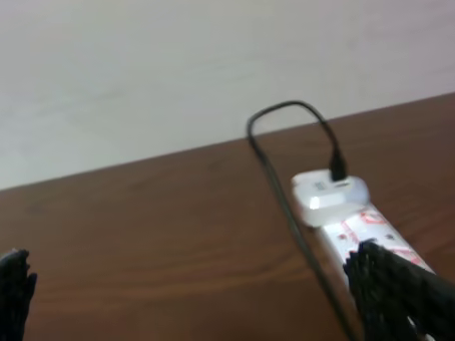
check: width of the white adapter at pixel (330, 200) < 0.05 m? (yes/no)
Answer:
no
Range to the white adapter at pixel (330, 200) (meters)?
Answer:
0.326 m
